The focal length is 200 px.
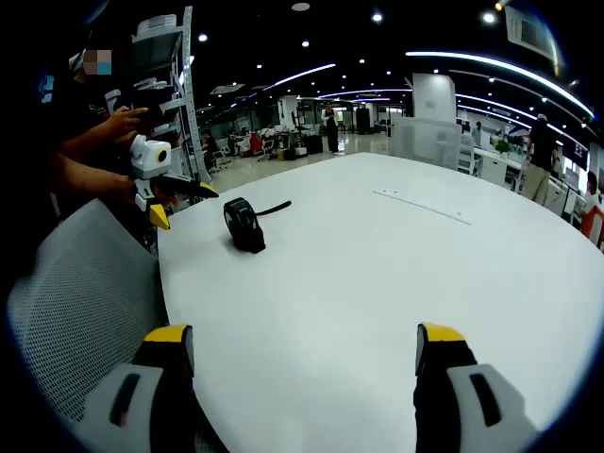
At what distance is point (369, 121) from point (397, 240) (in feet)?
20.87

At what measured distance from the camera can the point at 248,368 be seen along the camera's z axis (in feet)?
0.57

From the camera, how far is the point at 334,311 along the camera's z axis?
0.23 metres

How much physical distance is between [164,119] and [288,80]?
209.68 inches

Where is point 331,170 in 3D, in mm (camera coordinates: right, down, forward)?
(107, -259, 790)

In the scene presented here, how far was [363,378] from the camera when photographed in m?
0.15

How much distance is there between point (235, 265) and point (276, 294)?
0.11 m

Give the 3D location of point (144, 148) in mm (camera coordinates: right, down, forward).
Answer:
(-282, -148, 241)

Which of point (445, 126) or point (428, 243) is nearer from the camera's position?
point (428, 243)

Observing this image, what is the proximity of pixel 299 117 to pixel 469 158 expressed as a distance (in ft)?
15.51

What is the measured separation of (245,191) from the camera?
2.193 feet

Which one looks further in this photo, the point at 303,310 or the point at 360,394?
the point at 303,310

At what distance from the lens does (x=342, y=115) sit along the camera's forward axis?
216.57 inches

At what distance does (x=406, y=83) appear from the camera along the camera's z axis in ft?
14.05

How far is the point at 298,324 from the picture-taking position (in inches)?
8.76

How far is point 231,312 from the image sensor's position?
0.24 meters

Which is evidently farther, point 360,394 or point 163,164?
point 163,164

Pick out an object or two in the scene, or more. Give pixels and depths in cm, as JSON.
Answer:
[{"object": "tape measure", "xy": [243, 226], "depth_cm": 34.1}]
